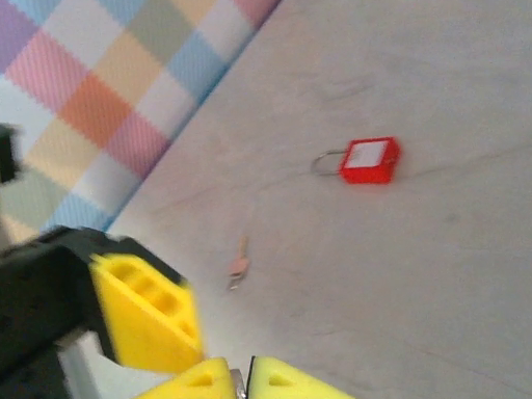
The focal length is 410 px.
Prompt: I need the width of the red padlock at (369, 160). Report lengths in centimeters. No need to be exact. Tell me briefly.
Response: The red padlock at (369, 160) has a width of 4 centimeters.

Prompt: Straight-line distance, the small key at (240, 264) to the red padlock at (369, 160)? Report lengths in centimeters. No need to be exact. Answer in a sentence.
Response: In the real scene, the small key at (240, 264) and the red padlock at (369, 160) are separated by 16 centimeters, point to point.

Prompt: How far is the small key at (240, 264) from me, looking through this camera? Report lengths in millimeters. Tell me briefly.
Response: The depth of the small key at (240, 264) is 430 millimeters.

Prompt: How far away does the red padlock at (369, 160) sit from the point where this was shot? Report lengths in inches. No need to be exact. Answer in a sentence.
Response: Measured from the camera, the red padlock at (369, 160) is 14 inches away.

